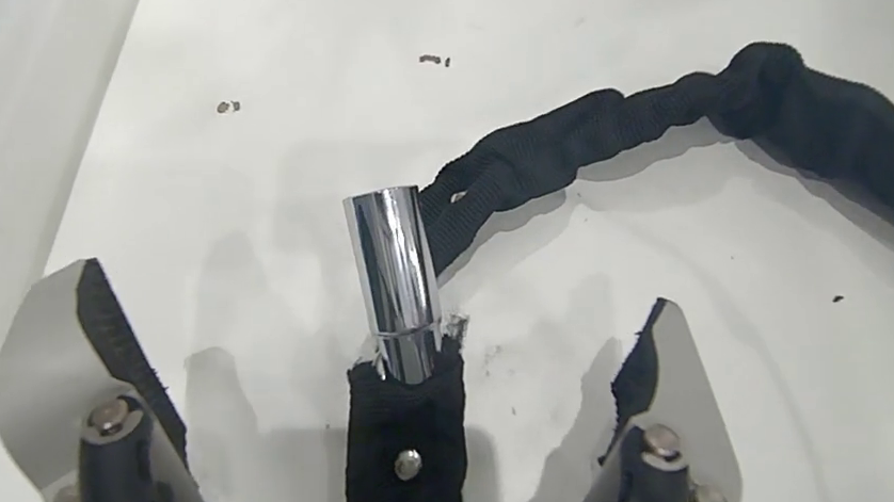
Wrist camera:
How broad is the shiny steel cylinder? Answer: 0.017 meters.
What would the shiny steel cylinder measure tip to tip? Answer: 0.045 meters.
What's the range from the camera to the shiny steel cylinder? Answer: 0.117 meters.
